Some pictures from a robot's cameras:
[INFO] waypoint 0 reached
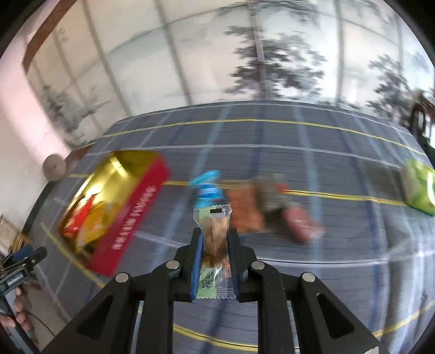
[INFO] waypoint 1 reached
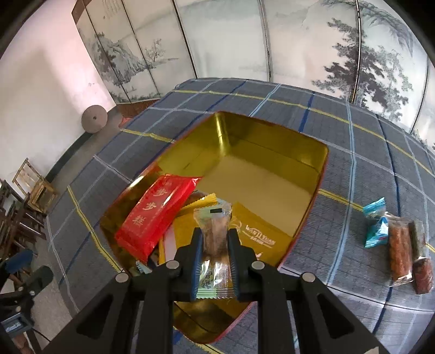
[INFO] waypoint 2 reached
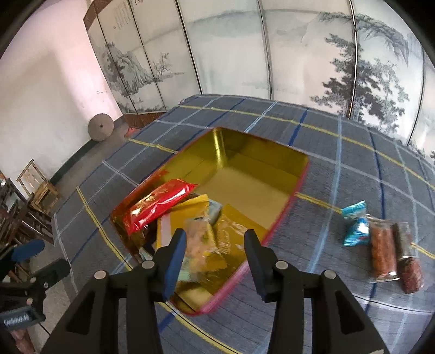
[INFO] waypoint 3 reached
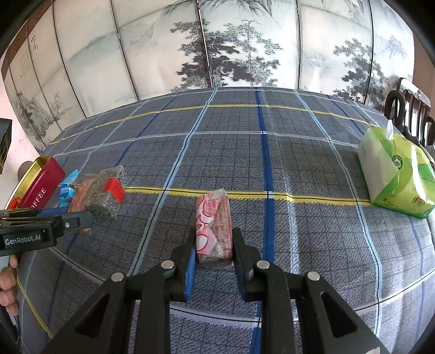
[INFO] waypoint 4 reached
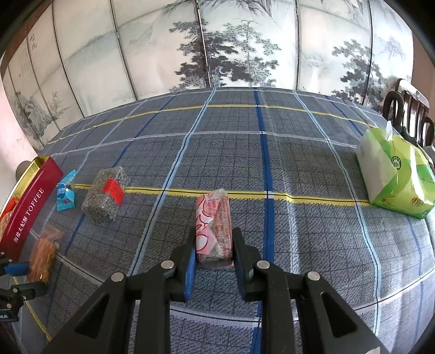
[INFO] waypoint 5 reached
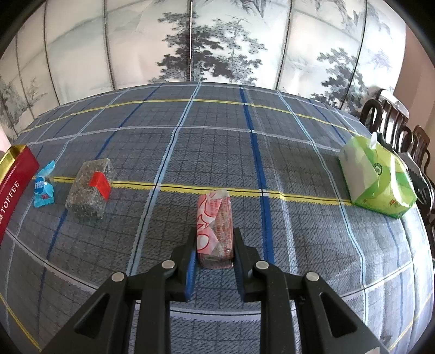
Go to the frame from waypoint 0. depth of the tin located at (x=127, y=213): 228mm
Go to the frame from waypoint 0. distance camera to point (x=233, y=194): 232mm
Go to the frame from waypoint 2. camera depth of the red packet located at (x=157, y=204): 193mm
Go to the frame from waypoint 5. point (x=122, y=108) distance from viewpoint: 280mm
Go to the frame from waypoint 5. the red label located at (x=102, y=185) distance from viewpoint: 134mm
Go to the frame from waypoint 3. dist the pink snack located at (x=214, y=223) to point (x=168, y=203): 73mm
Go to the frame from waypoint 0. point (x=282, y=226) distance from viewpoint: 203mm
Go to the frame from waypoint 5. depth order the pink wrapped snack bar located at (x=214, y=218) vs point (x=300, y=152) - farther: point (x=300, y=152)
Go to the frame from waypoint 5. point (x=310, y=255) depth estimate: 118mm
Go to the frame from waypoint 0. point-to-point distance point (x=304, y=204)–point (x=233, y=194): 105mm
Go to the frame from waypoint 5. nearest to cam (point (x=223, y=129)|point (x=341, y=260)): point (x=341, y=260)
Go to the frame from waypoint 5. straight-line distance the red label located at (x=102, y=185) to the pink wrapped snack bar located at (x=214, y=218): 113mm
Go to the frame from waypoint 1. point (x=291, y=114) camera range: 291mm
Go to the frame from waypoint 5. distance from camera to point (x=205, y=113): 256mm
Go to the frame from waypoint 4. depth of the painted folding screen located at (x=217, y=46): 598mm
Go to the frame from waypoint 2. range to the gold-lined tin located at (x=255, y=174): 262mm
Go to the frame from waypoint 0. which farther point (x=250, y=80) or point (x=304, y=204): point (x=250, y=80)
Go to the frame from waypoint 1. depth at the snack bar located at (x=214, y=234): 105mm
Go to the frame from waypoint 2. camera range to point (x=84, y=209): 289mm
